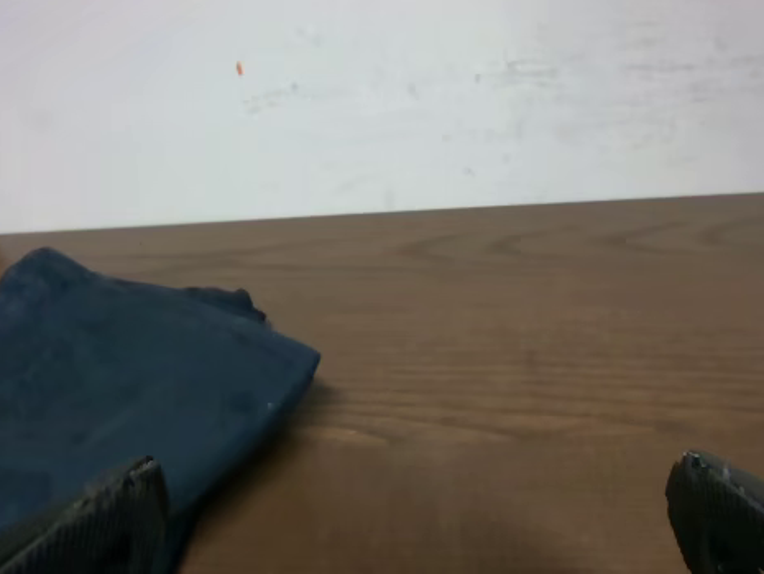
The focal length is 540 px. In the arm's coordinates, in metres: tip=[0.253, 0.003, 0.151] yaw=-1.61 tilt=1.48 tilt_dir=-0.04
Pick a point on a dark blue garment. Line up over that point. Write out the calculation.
Dark blue garment: pixel (96, 372)
Spot straight below the gripper: below the image
Error right in the image ≈ -0.179 m
Error up in the image ≈ 0.160 m
Image right, in the arm's axes = (cos(yaw), sin(yaw)) = (cos(-1.61), sin(-1.61)) = (-0.039, -0.999)
Image up, in the arm's axes = (-sin(yaw), cos(yaw)) = (0.999, -0.039)
Move = error right · image right + error up · image up = -0.179 · (-0.039, -0.999) + 0.160 · (0.999, -0.039) = (0.167, 0.173) m
Target = tip + move = (0.253, 0.003) + (0.167, 0.173) = (0.420, 0.176) m
Length of the move = √(0.167² + 0.173²) = 0.240 m
Already lined up (within 0.02 m)? 0.240 ≥ 0.02, so no
